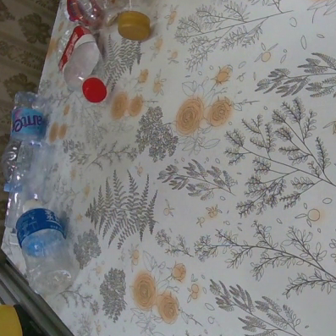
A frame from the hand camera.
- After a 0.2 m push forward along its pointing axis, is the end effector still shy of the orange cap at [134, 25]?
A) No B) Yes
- B)
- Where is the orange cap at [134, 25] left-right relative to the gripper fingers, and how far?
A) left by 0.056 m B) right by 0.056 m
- A)
